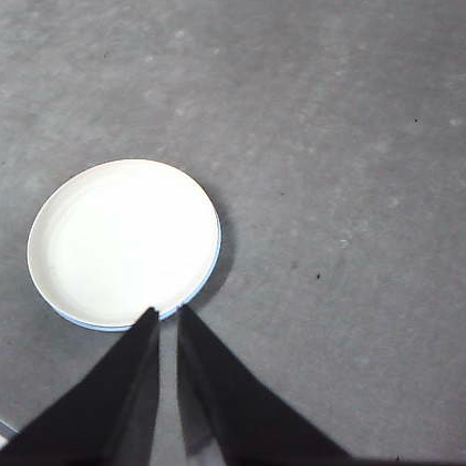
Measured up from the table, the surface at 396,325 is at 0 inches.
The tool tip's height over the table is 13 inches.
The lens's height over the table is 17 inches.
